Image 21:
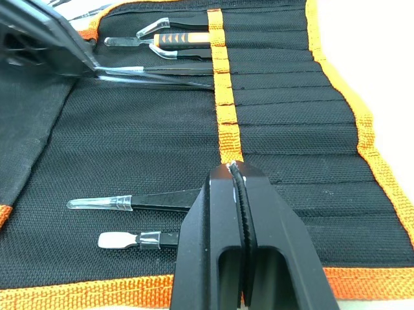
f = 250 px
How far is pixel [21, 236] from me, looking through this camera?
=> 10.1 cm
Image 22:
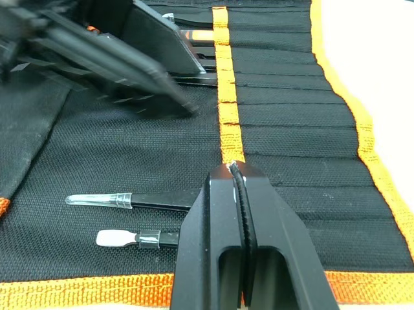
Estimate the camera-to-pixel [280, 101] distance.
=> 14.1 cm
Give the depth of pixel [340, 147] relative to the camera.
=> 12.4 cm
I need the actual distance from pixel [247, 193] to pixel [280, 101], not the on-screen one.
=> 8.6 cm
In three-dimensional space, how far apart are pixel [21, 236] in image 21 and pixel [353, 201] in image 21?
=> 13.5 cm
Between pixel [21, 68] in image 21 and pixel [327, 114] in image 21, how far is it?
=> 17.6 cm
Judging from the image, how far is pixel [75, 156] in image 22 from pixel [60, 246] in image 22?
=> 4.2 cm
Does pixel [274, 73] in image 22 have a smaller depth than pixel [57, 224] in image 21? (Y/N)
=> N
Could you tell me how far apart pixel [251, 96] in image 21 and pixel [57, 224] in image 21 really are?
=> 11.2 cm
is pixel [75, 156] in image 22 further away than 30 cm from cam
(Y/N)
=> N
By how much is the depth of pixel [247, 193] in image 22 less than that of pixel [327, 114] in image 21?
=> 5.7 cm
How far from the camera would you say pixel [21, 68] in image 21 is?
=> 15.0 cm
